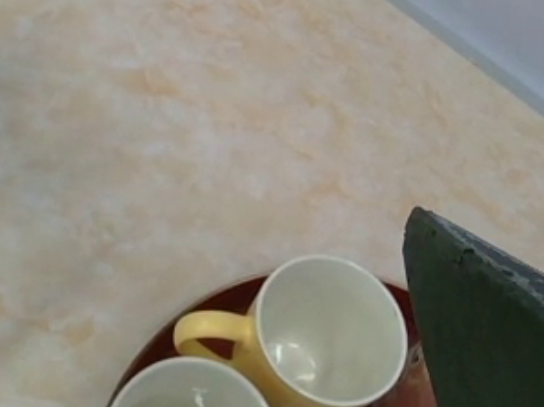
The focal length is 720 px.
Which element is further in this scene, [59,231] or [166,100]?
[166,100]

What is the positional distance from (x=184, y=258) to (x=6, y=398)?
0.469ft

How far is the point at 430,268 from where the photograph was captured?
13.9 centimetres

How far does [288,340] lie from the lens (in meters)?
0.458

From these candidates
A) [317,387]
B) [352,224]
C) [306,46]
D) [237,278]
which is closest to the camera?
[317,387]

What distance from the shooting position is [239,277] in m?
0.494

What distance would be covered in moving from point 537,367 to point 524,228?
51.0 cm

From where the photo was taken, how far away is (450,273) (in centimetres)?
12.8

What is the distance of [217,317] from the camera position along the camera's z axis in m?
0.371

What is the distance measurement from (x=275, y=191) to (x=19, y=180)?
0.185m

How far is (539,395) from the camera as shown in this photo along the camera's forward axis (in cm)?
9.7

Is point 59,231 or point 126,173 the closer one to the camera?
point 59,231

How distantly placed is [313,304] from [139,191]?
158mm

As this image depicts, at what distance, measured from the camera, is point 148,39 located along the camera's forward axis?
0.576 metres

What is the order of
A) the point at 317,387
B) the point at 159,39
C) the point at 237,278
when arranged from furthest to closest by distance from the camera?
1. the point at 159,39
2. the point at 237,278
3. the point at 317,387

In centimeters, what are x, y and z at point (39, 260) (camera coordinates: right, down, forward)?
(-15.2, 3.7, 46.0)

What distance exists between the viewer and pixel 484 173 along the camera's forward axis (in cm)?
59.8

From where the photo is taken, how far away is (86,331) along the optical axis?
0.447 m

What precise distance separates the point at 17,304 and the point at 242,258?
6.03 inches

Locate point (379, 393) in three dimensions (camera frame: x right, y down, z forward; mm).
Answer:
(52, 92, 364)

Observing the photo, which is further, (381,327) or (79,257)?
(79,257)

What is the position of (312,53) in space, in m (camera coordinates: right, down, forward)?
(0.034, -0.130, 0.615)

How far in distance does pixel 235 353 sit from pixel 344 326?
7.1cm
